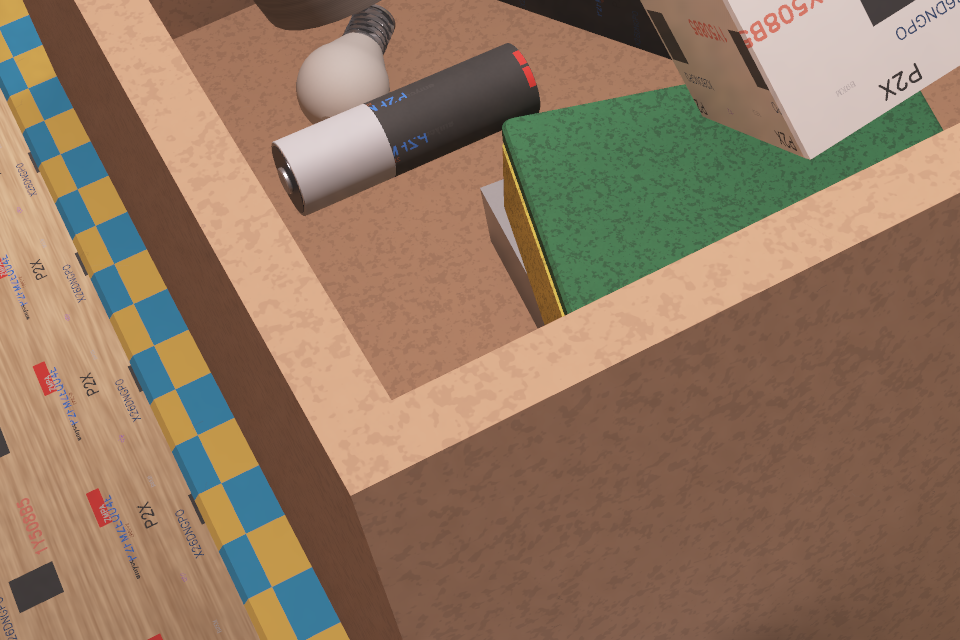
Is the gap between the camera and the bulb seen at <347, 67> smaller than 40 centimeters? Reply YES or NO. -> NO.
Which of these two is further from the camera: the battery seen at <404, 128>, pixel <746, 566>? Reply in plain English. -> Farther: the battery seen at <404, 128>
What's the distance from my viewpoint to pixel <307, 10>, in centimetres? Reply in plain English. -> Approximately 54.6 centimeters.
